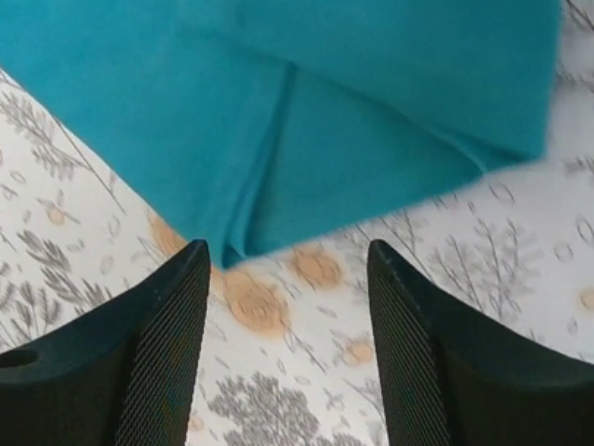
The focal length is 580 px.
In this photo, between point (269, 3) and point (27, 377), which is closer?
point (27, 377)

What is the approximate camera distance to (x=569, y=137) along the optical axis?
0.19 metres

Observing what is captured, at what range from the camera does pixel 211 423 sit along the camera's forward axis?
31.8 centimetres

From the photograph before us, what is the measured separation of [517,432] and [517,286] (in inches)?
7.20

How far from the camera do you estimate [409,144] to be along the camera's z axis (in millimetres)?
201

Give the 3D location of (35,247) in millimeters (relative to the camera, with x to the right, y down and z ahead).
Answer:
(-134, 12, 296)

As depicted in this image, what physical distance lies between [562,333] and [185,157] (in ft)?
0.54

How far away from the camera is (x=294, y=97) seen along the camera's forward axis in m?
0.21

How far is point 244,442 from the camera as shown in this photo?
0.32 meters

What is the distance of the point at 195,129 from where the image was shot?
0.23 m

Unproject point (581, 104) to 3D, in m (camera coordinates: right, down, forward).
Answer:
(0.092, -0.038, 0.184)

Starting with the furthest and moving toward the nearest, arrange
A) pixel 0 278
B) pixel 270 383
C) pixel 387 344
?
pixel 0 278 > pixel 270 383 > pixel 387 344

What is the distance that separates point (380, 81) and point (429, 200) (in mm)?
52

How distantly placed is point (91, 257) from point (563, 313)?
0.21 metres

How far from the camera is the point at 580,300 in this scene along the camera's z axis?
0.22 m

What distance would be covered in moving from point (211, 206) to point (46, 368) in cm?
17.0

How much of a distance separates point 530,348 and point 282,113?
0.484ft

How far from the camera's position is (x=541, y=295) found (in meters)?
0.22

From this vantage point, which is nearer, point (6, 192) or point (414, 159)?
point (414, 159)

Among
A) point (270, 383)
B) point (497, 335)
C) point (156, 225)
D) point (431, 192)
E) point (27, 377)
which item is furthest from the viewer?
point (270, 383)

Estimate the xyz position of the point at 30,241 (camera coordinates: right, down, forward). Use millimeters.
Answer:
(-138, 9, 296)

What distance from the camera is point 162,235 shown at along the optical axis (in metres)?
0.27

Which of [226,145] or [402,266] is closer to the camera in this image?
[402,266]
